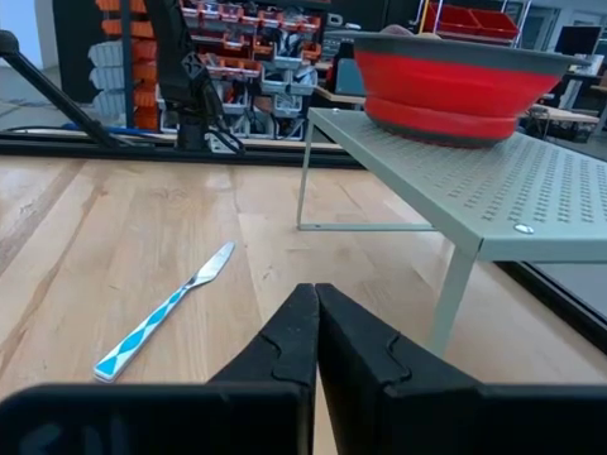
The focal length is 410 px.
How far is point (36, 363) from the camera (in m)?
0.29
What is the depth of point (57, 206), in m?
0.52
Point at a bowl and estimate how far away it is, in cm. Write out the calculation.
Position in the image: (452, 89)
Endpoints: (446, 144), (458, 42)
Size in the image = sqrt((458 - 446)**2 + (144 - 42)**2) = 103 px
Physical size ~ 8.4 cm
Depth = focal length * physical size / size in the image = 410 * 8.4 / 103 = 33.4 cm
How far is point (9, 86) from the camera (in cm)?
436.9
